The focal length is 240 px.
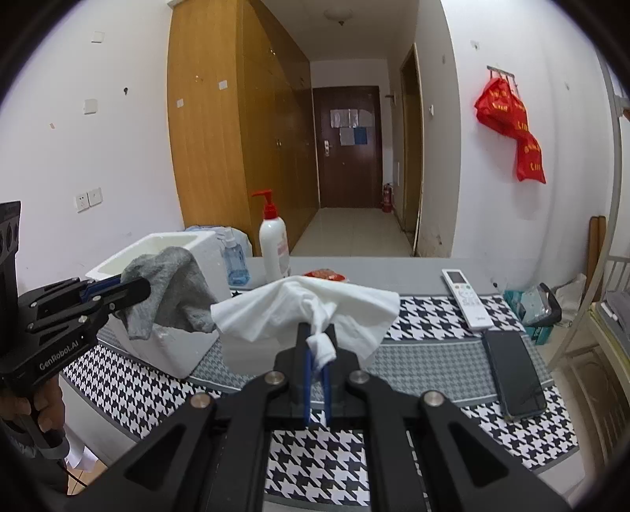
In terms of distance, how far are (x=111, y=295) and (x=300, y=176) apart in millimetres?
2835

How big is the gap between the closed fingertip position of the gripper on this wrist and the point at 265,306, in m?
0.033

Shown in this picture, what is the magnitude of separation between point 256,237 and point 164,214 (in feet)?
2.290

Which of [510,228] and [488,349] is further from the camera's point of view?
[510,228]

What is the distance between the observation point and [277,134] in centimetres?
187.5

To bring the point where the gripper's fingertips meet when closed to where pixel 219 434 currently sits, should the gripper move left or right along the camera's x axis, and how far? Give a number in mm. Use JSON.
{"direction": "left", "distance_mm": 31}

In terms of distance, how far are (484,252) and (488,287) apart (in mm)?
1045

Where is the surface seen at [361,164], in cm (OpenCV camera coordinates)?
(73.2, -164.4, 353.5)

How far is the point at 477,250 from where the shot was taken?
4.049 ft

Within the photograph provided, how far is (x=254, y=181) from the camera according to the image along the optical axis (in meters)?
1.550

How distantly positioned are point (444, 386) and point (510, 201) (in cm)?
137.9

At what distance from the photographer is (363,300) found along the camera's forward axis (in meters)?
0.129

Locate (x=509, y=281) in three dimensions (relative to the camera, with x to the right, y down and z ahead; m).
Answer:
(1.336, 0.091, 1.263)

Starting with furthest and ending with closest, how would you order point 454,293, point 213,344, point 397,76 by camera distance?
point 397,76
point 454,293
point 213,344

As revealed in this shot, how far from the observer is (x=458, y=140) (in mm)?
1011

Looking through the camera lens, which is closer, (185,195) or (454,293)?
(454,293)

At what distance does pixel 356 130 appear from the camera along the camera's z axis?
3.285 metres

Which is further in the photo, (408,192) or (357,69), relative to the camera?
(357,69)

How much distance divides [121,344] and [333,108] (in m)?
3.930

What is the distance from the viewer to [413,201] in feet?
8.493

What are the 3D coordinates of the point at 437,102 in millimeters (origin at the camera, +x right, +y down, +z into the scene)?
(823, -1120, 1192)

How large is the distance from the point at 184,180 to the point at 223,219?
1.415 feet

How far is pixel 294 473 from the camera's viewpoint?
0.585 feet

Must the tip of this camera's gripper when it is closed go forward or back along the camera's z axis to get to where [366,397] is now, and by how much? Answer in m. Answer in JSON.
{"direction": "back", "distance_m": 0.060}

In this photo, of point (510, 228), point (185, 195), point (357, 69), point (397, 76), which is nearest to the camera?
point (510, 228)

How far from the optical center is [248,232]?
1.594 metres

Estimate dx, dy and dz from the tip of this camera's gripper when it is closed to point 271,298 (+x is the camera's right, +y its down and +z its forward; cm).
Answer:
(-2.6, -2.0, 0.3)
